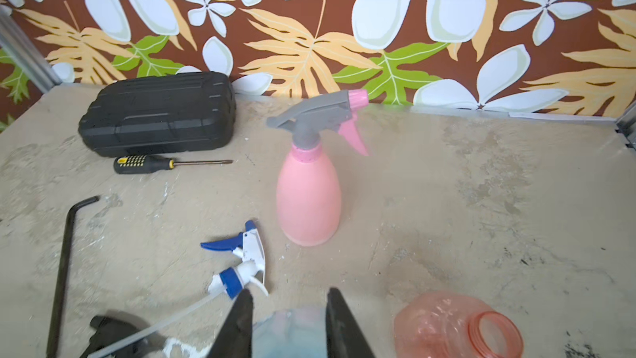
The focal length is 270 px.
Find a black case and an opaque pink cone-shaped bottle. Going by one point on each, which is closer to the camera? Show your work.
Black case: pixel (170, 114), depth: about 43.1 cm
Opaque pink cone-shaped bottle: pixel (308, 195), depth: about 28.1 cm
Depths: 28.1 < 43.1
Closer: opaque pink cone-shaped bottle
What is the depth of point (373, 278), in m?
0.319
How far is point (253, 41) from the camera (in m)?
0.493
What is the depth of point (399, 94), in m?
0.508
